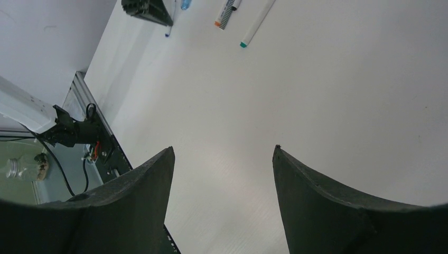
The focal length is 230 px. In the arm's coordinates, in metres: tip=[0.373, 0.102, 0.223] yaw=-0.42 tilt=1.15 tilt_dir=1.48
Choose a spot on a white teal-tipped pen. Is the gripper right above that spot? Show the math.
White teal-tipped pen: pixel (251, 33)
Going straight down, the gripper lands at: (311, 157)
Gap right in the image ≈ -0.090 m
Gap up in the image ≈ 0.215 m
Image right, in the arm's axes = (cos(yaw), sin(yaw)) = (cos(-0.42), sin(-0.42)) = (0.913, -0.408)
Image up, in the arm's axes = (-sin(yaw), cos(yaw)) = (0.408, 0.913)
Move = gap right × image right + gap up × image up = -0.090 × (0.913, -0.408) + 0.215 × (0.408, 0.913) = (0.006, 0.233) m
Target = tip + move = (0.373, 0.102) + (0.006, 0.233) = (0.379, 0.335) m
Length of the move = √(0.006² + 0.233²) = 0.233 m
Lined up (within 0.02 m)? 0.233 ≥ 0.02, so no
